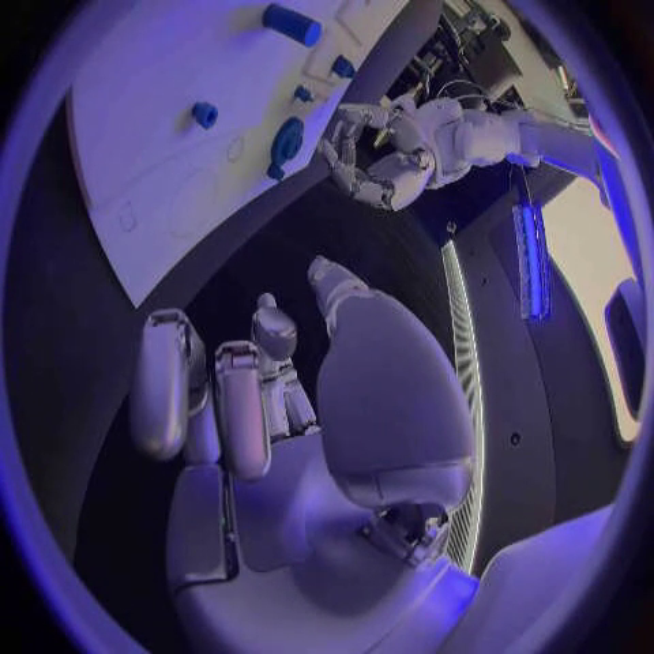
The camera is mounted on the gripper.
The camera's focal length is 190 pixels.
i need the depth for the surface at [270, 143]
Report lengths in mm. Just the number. 189
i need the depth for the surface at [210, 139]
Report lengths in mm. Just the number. 108
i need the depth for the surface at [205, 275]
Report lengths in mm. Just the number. 274
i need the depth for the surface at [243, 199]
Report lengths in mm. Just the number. 230
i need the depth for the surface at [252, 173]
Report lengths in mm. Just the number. 207
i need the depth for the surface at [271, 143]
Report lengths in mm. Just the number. 192
